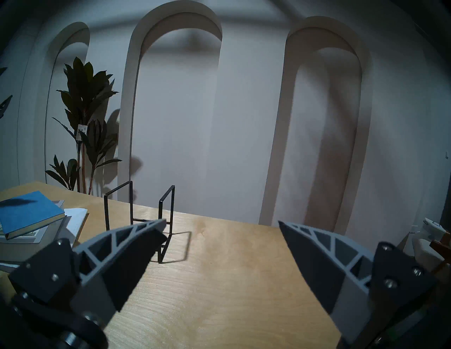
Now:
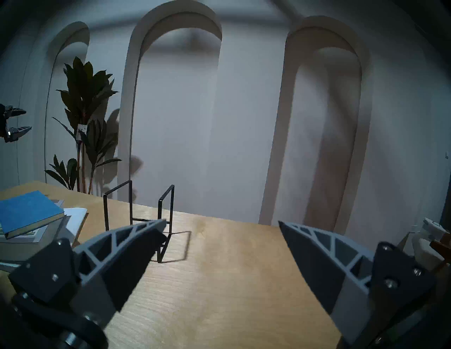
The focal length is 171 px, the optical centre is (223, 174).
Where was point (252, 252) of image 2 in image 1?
[252, 253]
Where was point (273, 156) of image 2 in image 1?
[273, 156]
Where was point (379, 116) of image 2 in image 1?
[379, 117]
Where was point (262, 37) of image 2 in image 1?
[262, 37]
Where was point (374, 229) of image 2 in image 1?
[374, 230]
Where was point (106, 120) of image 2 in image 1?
[107, 121]
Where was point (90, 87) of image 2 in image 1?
[90, 87]
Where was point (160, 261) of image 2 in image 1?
[160, 261]
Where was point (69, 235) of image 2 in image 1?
[69, 236]
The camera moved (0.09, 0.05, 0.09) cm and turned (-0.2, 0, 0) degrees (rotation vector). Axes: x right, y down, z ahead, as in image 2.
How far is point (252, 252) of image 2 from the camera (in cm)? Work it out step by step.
In image 1: (252, 253)
Lens distortion: small
Without the rotation = (252, 253) rotated by (0.2, 0, 0) degrees = (252, 252)
Shift in x = 252 - 252 = 0 px, too small to triangulate
Estimated depth ≈ 41.6 cm
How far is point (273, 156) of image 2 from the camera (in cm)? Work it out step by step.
In image 1: (273, 156)
Lens distortion: small
Without the rotation = (273, 156) rotated by (0.2, 0, 0) degrees = (273, 155)
Shift in y = 155 - 156 = -1 px, too small to triangulate
Estimated depth ≈ 152.1 cm
